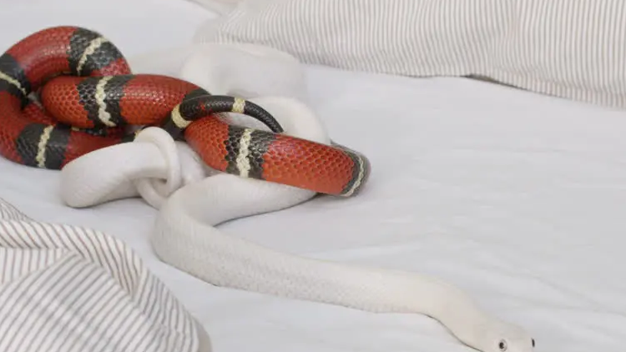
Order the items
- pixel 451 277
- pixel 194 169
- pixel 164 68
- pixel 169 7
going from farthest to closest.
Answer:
pixel 169 7, pixel 164 68, pixel 194 169, pixel 451 277

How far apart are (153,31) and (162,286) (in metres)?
1.15

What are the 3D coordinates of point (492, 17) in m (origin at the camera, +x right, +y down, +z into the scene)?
(0.24, -0.21, 1.48)

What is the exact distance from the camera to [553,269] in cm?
105

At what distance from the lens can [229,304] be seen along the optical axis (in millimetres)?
979

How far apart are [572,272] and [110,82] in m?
0.58

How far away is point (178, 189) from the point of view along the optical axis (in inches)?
45.8

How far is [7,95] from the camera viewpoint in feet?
4.45

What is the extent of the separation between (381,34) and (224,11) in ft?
1.49

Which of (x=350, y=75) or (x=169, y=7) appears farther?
(x=169, y=7)

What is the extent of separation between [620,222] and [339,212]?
294mm

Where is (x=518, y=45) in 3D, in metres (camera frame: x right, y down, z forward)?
(0.28, -0.18, 1.48)

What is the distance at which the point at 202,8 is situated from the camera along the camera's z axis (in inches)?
76.3

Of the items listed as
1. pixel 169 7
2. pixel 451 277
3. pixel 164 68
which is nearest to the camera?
pixel 451 277

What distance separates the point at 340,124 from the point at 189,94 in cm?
24

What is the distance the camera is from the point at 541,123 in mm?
1431

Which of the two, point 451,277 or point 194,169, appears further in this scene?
point 194,169

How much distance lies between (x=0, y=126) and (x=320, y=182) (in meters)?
0.41

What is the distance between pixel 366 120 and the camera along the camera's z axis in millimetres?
1446

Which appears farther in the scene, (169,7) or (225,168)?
(169,7)

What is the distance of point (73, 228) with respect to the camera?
714 mm

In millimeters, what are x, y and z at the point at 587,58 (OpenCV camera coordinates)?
(355, -152, 1437)

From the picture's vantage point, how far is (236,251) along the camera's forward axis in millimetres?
1016
